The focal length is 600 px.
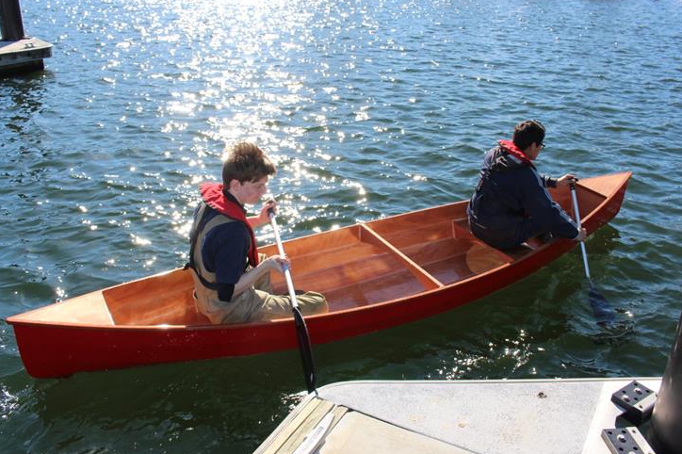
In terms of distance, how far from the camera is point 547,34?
965 inches

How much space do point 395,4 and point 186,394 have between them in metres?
35.3

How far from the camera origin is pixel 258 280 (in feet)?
20.2

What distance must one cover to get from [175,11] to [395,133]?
23793mm

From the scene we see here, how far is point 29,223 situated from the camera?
875cm

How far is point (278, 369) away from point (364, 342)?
38.2 inches

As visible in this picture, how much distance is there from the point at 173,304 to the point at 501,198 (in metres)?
3.93

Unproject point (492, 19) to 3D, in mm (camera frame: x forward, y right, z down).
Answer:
(29649, 7489, -10294)

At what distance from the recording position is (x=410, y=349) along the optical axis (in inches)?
252

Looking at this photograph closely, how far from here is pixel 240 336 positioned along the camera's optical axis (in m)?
5.61

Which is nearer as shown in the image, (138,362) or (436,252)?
(138,362)

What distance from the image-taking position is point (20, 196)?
31.3ft

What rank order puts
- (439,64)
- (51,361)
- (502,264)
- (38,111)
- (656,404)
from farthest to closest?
(439,64)
(38,111)
(502,264)
(51,361)
(656,404)

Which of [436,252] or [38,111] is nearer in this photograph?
[436,252]

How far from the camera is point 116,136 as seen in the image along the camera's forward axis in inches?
479

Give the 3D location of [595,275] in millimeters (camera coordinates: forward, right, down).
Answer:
(7858, 3317, 631)

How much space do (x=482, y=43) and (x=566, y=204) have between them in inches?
609

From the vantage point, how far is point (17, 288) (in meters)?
7.20

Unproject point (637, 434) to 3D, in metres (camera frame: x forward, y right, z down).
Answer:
(3.46, 1.69, 1.19)

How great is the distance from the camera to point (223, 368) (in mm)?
5957

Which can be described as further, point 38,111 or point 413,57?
point 413,57

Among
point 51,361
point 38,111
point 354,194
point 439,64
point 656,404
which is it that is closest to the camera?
point 656,404

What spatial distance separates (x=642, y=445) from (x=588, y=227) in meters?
4.96
